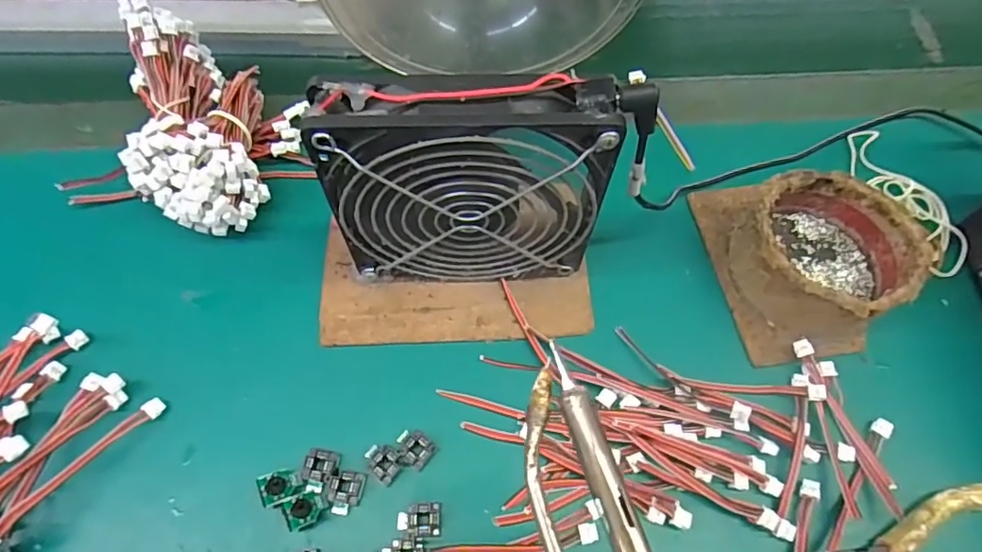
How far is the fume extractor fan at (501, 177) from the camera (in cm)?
25.1
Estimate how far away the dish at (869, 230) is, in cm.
29.1
